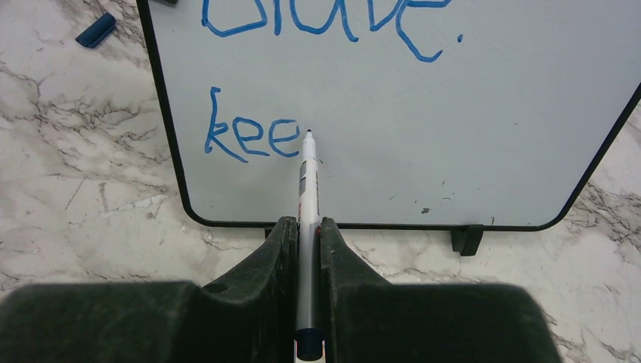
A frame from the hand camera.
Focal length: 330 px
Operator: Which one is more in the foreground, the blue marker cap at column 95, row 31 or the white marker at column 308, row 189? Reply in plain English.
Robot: The white marker.
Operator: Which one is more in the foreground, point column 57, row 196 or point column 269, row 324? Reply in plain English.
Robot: Point column 269, row 324.
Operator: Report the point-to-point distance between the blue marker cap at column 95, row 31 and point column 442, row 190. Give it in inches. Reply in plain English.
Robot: Around 13.9 inches.
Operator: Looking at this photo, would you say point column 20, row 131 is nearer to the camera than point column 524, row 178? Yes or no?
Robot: no
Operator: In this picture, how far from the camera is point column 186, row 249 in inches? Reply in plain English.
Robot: It's roughly 10.4 inches from the lens.
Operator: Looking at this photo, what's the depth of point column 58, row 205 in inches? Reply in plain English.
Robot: That's 10.5 inches.
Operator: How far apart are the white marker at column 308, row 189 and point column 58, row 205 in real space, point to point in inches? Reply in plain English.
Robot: Somewhere around 9.3 inches.
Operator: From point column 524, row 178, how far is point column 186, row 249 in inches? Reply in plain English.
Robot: Roughly 10.5 inches in a straight line.
